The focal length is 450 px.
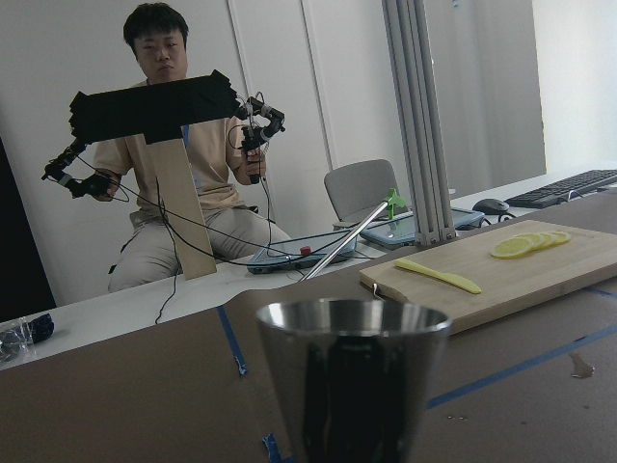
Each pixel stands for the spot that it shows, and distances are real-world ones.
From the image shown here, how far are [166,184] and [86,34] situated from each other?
149.2cm

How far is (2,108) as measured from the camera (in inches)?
84.33

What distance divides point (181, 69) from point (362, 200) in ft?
3.62

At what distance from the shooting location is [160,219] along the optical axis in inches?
65.86

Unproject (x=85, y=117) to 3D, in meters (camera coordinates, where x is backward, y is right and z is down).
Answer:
(-1.160, -0.580, -0.303)

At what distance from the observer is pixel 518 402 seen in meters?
0.36

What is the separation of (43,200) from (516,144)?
2547 mm

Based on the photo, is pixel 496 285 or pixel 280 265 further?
pixel 280 265

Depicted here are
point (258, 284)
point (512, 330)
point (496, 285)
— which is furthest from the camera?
point (258, 284)

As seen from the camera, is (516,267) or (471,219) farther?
(471,219)

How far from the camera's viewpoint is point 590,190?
1345 millimetres

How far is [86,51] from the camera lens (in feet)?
7.33

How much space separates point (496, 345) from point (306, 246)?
770mm

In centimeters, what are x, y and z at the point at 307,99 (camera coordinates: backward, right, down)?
(-265.3, -1.2, -79.4)

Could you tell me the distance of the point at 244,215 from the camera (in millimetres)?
1631

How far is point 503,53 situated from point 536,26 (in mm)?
216

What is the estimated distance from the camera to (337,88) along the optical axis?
8.867ft

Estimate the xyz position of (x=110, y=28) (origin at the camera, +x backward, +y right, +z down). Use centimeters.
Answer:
(-226.0, -100.4, -103.9)

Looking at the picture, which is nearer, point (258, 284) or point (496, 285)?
point (496, 285)

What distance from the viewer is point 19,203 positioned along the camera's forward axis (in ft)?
7.08

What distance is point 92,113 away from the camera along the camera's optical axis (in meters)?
1.16

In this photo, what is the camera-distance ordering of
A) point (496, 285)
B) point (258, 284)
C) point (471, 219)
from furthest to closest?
1. point (471, 219)
2. point (258, 284)
3. point (496, 285)

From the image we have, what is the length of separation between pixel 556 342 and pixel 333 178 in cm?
188.1
